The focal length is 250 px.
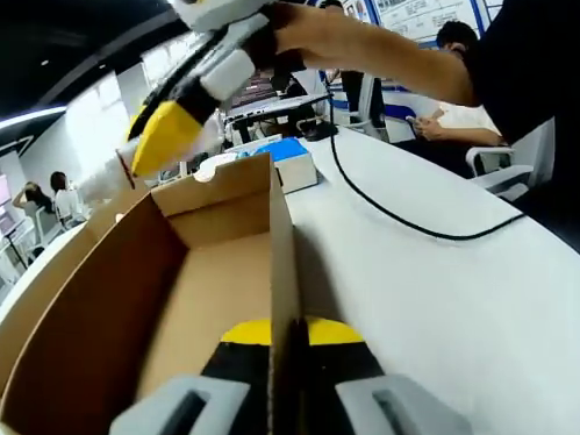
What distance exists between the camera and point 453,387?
94 mm

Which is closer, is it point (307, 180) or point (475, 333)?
point (475, 333)

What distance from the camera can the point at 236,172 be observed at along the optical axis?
0.257 metres

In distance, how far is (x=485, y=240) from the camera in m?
0.186

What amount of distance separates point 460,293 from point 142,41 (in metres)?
4.723

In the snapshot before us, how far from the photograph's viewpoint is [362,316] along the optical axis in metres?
0.164

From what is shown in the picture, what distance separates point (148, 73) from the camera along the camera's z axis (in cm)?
304.0

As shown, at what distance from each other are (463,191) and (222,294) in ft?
1.033

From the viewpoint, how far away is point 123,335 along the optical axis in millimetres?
157

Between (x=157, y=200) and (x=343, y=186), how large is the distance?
25.6cm

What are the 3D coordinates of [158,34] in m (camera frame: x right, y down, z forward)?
(-2.141, -3.021, 2.773)

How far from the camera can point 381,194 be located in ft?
1.015

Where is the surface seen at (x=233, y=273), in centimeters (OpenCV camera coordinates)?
(-5.7, 5.7, 23.9)

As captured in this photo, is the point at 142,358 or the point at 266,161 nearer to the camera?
the point at 142,358

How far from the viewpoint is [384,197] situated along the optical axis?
30.4cm

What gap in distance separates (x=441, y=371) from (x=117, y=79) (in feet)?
15.714

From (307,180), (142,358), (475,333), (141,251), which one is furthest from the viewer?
(307,180)

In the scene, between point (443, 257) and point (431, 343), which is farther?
point (443, 257)

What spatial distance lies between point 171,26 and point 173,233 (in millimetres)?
4399

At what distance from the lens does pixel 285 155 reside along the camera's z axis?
1.248ft

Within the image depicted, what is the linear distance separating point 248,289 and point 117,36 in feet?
14.339

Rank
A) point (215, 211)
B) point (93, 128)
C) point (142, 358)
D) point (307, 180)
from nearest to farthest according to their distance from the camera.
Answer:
1. point (142, 358)
2. point (215, 211)
3. point (307, 180)
4. point (93, 128)

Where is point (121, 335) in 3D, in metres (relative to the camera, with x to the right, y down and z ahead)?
(-0.142, 0.100, 0.154)
